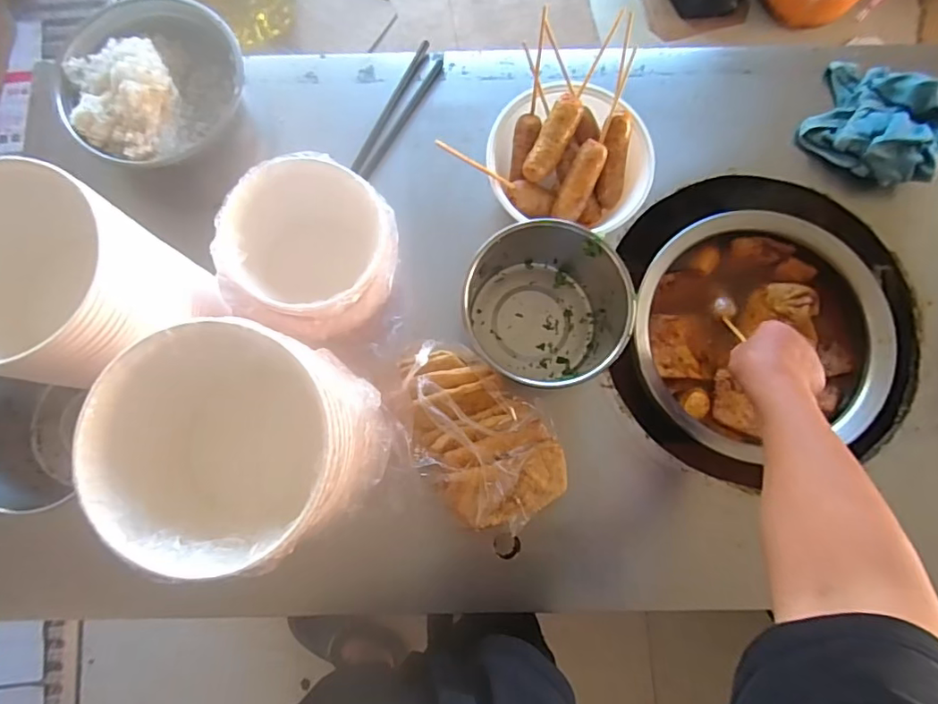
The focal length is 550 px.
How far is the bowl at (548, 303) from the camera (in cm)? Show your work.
Edge pixels: (461, 303), (634, 303)
Physical span ≈ 17.6 cm
Span in the image = 634 - 461 = 173 px
Distance = focal length × physical span / span in the image = 550 × 17.6 / 173 = 56.0 cm
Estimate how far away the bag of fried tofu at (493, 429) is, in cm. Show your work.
Edge pixels: (407, 360), (541, 512)
Physical span ≈ 19.6 cm
Span in the image = √((541 - 407)² + (512 - 360)²) = 203 px
Distance = focal length × physical span / span in the image = 550 × 19.6 / 203 = 53.1 cm
